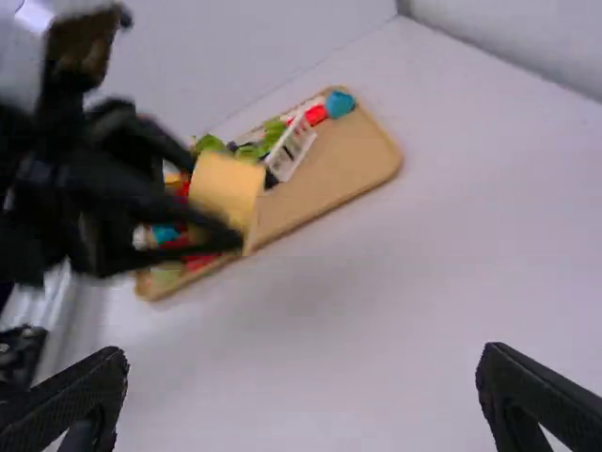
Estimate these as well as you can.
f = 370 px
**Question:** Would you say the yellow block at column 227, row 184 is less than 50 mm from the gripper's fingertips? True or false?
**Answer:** false

